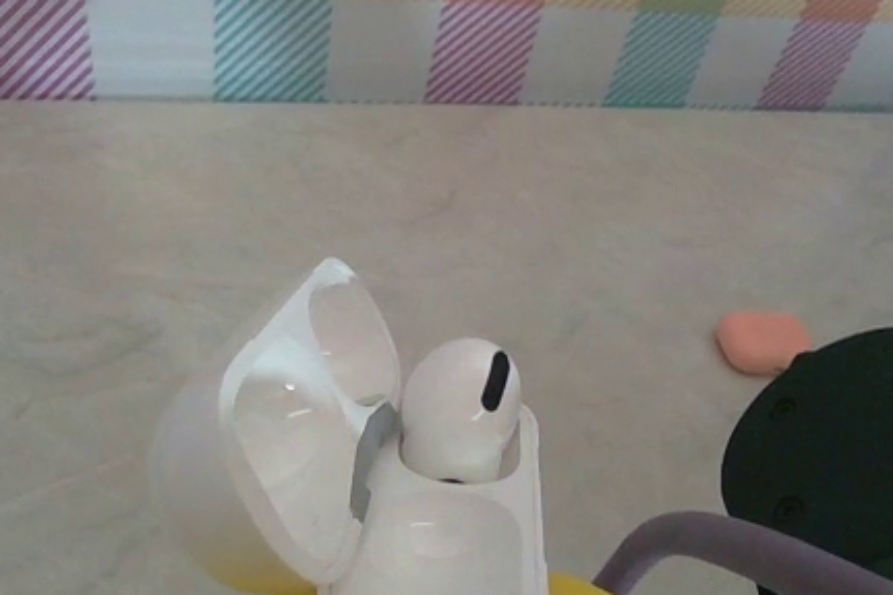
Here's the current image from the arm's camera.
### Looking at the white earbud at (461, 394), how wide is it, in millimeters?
approx. 15 mm

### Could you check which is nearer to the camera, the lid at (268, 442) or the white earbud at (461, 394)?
the lid

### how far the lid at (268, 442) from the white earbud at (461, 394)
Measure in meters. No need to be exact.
approx. 0.03 m

